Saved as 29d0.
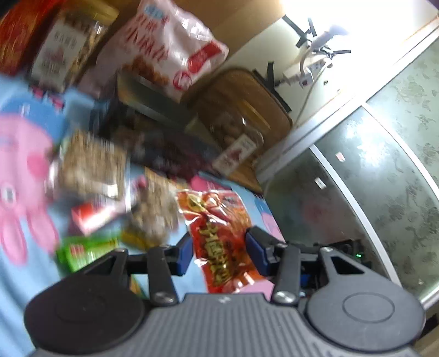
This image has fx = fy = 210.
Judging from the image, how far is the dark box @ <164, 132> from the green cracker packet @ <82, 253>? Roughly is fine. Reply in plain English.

Measured point to point, the dark box @ <164, 132> and the green cracker packet @ <82, 253> are 19 centimetres apart.

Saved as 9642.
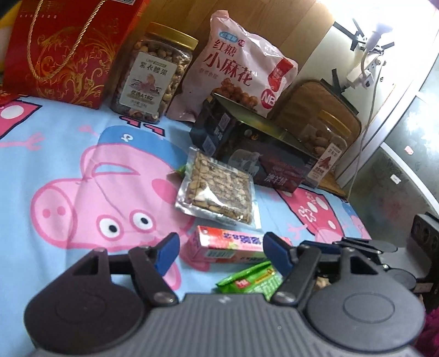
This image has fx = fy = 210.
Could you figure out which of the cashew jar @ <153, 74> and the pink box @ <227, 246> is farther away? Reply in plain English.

Given the cashew jar @ <153, 74> and the pink box @ <227, 246>, the farther one from the lens is the cashew jar.

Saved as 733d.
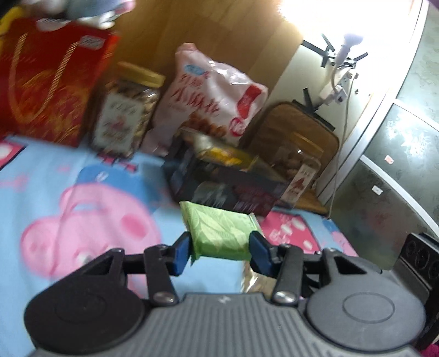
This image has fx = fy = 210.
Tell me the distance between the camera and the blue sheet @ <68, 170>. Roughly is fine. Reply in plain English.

The blue sheet @ <68, 170> lies at roughly 22 centimetres from the camera.

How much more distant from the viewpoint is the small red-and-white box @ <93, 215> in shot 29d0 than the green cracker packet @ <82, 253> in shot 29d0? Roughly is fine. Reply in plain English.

With the green cracker packet @ <82, 253> in shot 29d0 set to zero depth, the small red-and-white box @ <93, 215> in shot 29d0 sits at 2 centimetres.

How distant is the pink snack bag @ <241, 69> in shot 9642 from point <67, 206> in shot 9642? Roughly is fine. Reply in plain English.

The estimated distance from the pink snack bag @ <241, 69> in shot 9642 to point <67, 206> in shot 9642 is 35 centimetres.

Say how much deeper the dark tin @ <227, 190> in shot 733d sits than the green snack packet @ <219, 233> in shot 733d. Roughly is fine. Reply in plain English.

Relative to the camera, the dark tin @ <227, 190> in shot 733d is deeper than the green snack packet @ <219, 233> in shot 733d by 16 centimetres.

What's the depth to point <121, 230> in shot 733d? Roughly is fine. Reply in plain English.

By my estimate, point <121, 230> in shot 733d is 20 centimetres from the camera.

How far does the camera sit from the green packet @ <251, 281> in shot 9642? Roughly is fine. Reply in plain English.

The range from the camera to the green packet @ <251, 281> in shot 9642 is 16 centimetres.

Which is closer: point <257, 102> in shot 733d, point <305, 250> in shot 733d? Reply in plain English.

In the comparison between point <257, 102> in shot 733d and point <305, 250> in shot 733d, the closer to the camera is point <305, 250> in shot 733d.

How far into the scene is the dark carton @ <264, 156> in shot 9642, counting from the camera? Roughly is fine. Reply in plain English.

The distance from the camera to the dark carton @ <264, 156> in shot 9642 is 29 centimetres.

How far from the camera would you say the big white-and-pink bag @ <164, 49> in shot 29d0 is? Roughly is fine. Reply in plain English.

The big white-and-pink bag @ <164, 49> in shot 29d0 lies at roughly 29 centimetres from the camera.

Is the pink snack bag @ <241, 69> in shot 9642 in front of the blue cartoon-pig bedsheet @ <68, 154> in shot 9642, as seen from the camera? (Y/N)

N.

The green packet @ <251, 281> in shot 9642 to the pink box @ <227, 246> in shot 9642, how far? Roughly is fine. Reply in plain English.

The green packet @ <251, 281> in shot 9642 and the pink box @ <227, 246> in shot 9642 sit about 4 centimetres from each other.

